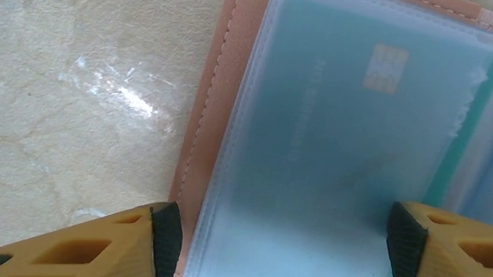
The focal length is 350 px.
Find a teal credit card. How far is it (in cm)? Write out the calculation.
Pixel: (359, 107)
Edge pixels: (227, 130), (438, 203)
Span in the image = sqrt((438 - 227)^2 + (203 - 130)^2) = 223 px
Real span: about 6.0 cm
Depth = focal length * real span / span in the image = 350 * 6.0 / 223 = 9.4 cm
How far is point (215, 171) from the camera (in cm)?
10.0
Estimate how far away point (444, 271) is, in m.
0.064
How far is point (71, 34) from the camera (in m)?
0.097
